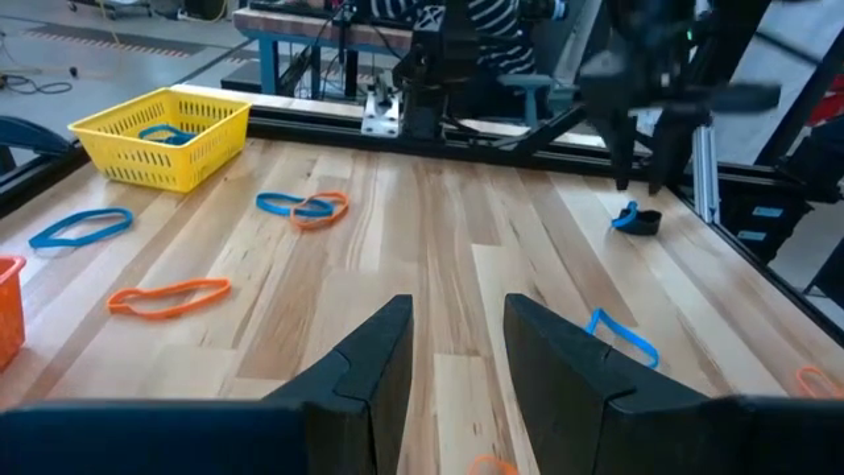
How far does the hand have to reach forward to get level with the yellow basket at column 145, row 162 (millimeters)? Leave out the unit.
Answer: 308
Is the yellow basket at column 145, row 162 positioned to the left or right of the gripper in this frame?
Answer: left
